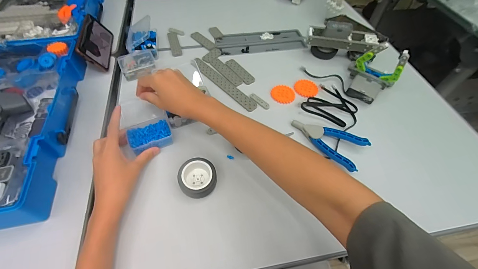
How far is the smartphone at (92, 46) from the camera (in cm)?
55.9
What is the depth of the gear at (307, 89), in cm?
51.9
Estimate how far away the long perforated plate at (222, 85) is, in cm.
52.4
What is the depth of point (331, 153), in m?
0.419
